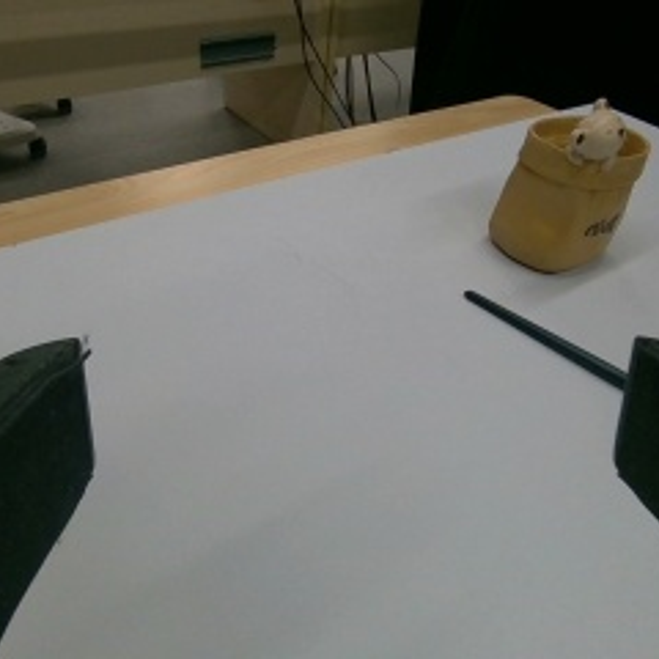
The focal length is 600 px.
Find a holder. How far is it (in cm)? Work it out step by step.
Position in the image: (567, 193)
Edges: (533, 266), (606, 104)
Apparent span = sqrt((606 - 533)^2 + (266 - 104)^2) = 178 px
Physical span ≈ 10.0 cm
Distance from the camera = focal length * physical span / apparent span = 600 * 10.0 / 178 = 33.7 cm
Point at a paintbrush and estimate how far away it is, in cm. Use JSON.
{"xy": [542, 339], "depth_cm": 32.9}
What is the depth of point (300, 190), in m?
0.452
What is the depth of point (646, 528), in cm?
24.4
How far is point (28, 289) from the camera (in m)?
0.344
